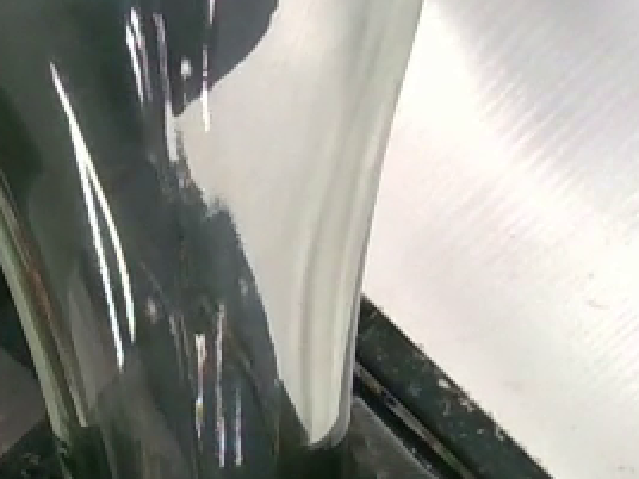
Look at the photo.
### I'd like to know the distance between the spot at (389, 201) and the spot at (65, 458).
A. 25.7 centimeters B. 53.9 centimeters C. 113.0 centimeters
A.

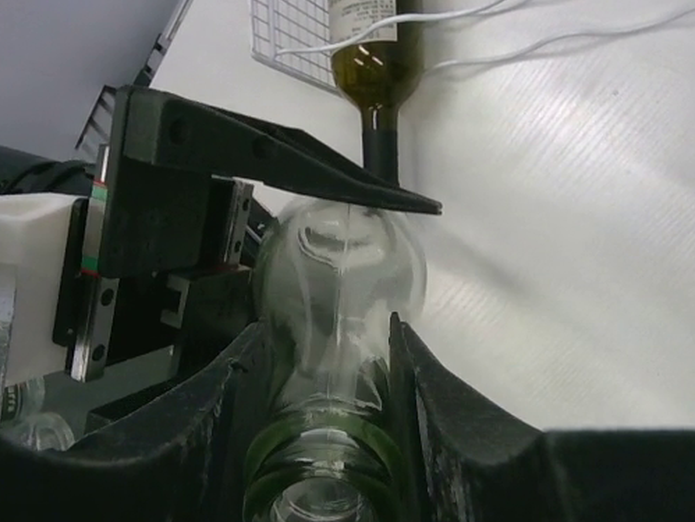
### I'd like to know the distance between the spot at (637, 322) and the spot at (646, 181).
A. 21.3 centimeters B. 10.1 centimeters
B.

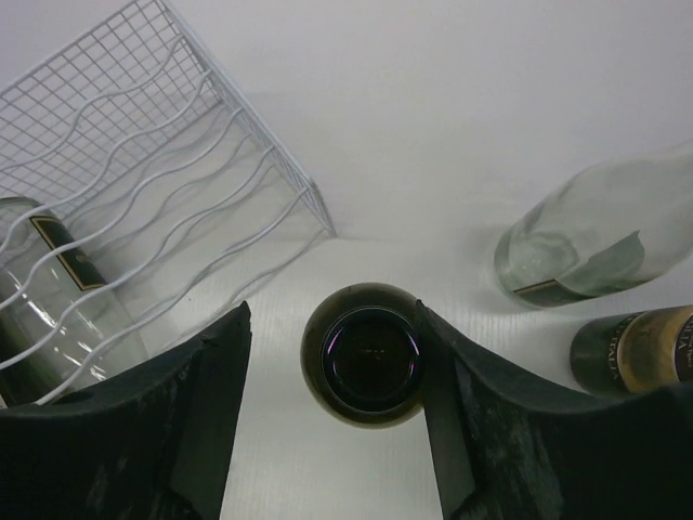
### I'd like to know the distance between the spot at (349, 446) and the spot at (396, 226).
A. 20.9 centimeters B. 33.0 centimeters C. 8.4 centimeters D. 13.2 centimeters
A.

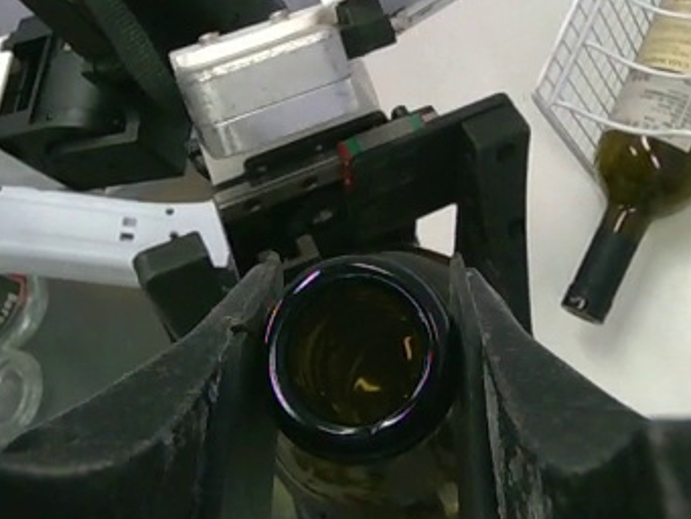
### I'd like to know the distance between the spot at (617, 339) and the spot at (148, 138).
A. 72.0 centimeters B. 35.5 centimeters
B.

